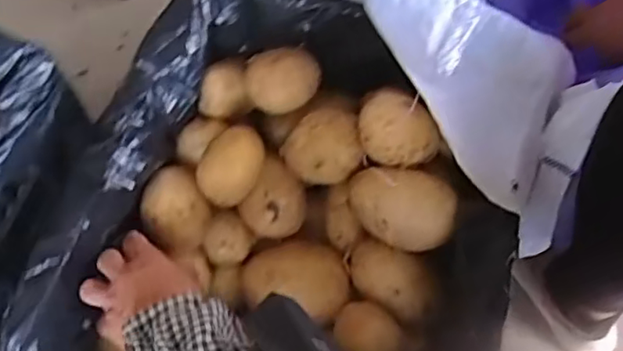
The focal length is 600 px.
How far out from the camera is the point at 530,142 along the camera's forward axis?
0.491m

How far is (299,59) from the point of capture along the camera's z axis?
59.9cm

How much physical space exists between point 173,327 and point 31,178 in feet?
0.903

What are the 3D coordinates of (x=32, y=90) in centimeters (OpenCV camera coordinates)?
(-25.0, -7.6, 53.6)

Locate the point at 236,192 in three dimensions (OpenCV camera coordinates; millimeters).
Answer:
(-70, 16, 561)

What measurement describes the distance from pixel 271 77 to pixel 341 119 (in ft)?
0.260

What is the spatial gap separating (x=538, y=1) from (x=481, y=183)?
0.333 meters

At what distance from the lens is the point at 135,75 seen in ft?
1.724

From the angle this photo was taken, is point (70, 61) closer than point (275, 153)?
No

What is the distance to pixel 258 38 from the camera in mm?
613

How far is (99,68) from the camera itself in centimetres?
89.5

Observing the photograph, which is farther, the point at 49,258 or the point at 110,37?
the point at 110,37

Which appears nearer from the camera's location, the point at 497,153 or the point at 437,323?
the point at 497,153

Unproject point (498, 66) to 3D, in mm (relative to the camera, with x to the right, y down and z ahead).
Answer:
(159, -92, 508)

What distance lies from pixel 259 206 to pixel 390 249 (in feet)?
0.447

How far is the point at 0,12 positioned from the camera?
3.268ft

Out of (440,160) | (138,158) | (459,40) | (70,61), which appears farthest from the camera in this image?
(70,61)

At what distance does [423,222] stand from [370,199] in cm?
5.2

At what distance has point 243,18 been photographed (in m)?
0.592

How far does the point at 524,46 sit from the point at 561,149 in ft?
0.349

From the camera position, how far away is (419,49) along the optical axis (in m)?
0.477

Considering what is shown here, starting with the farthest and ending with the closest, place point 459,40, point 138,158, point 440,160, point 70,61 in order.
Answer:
1. point 70,61
2. point 440,160
3. point 138,158
4. point 459,40

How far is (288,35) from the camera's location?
0.606 meters
